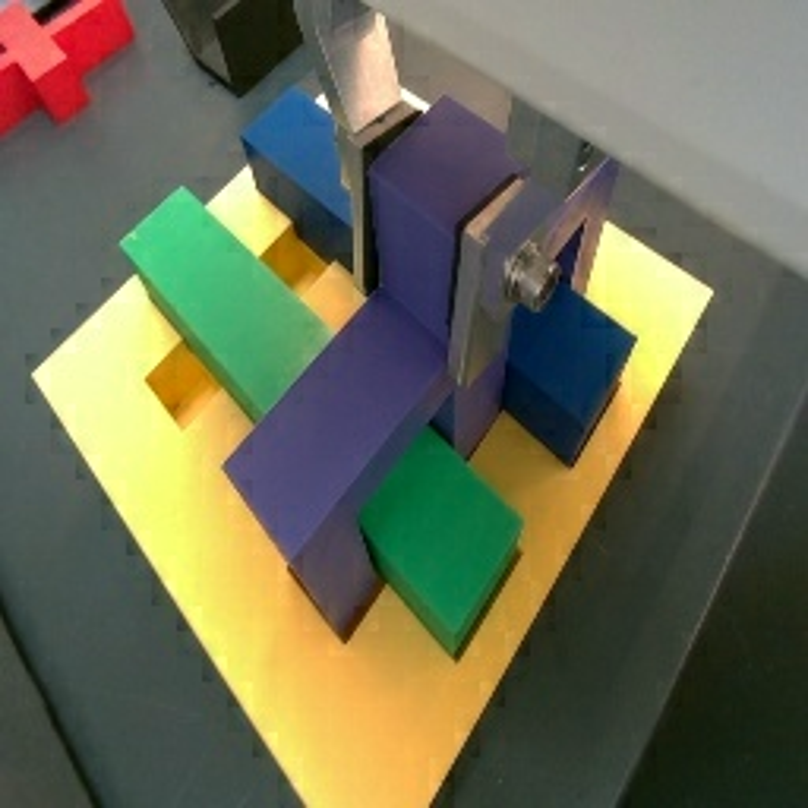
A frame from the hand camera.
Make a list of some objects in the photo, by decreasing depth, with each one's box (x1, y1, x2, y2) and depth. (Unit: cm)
- red plastic block: [0, 0, 133, 136]; 38.5 cm
- blue block: [243, 88, 354, 268]; 24.3 cm
- green block: [120, 189, 331, 423]; 20.2 cm
- blue block: [502, 284, 634, 464]; 18.4 cm
- yellow board: [35, 174, 710, 808]; 16.8 cm
- green block: [360, 429, 521, 656]; 16.6 cm

